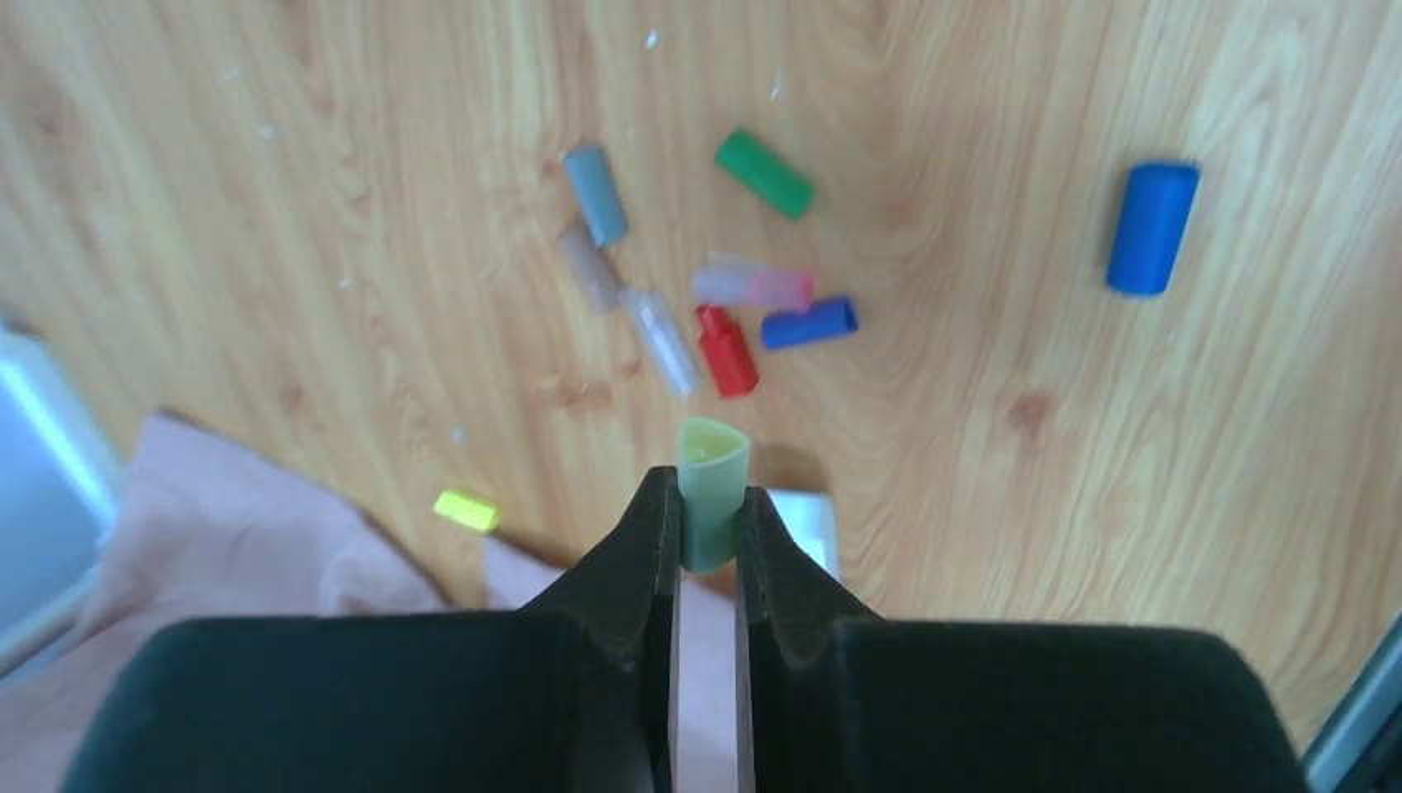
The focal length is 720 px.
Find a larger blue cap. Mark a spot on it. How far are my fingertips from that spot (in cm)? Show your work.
Where the fingertips would meet: at (710, 493), depth ≈ 14.9 cm
Larger blue cap: at (1149, 227), depth ≈ 17.4 cm
Ahead = object depth - fingertip depth = 17.4 - 14.9 = 2.5 cm
Right of the fingertips ≈ 10.8 cm
Down from the fingertips ≈ -6.2 cm
Distance = sqrt(ahead^2 + right^2 + down^2) = sqrt(2.5^2 + 10.8^2 + (-6.2)^2) = 12.7 cm
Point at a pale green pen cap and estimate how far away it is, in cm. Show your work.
Pixel: (713, 471)
Edges: (680, 494), (744, 494)
Apparent span = 744 - 680 = 64 px
Real span ≈ 1.1 cm
Depth = focal length * real span / apparent span = 720 * 1.1 / 64 = 12.4 cm
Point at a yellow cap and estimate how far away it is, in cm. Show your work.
Pixel: (467, 509)
Edges: (436, 497), (498, 523)
Apparent span = sqrt((498 - 436)^2 + (523 - 497)^2) = 67 px
Real span ≈ 3.5 cm
Depth = focal length * real span / apparent span = 720 * 3.5 / 67 = 37.6 cm
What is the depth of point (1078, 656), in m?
0.03
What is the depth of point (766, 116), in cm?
20.7
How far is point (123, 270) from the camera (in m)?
0.36
